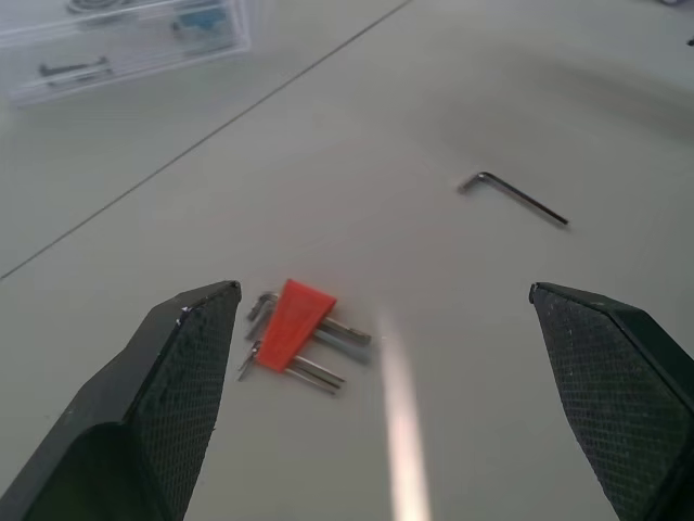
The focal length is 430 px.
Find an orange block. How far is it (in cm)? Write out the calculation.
Pixel: (305, 306)
Endpoints: (277, 371), (312, 289)
Size in the image = sqrt((312 - 277)^2 + (371 - 289)^2) = 89 px
Actual size ≈ 4.7 cm
Depth = focal length * actual size / size in the image = 430 * 4.7 / 89 = 22.7 cm
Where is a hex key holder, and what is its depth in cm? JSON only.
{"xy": [488, 178], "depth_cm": 29.3}
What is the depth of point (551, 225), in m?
0.273
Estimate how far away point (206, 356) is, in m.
0.080
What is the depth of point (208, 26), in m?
0.352
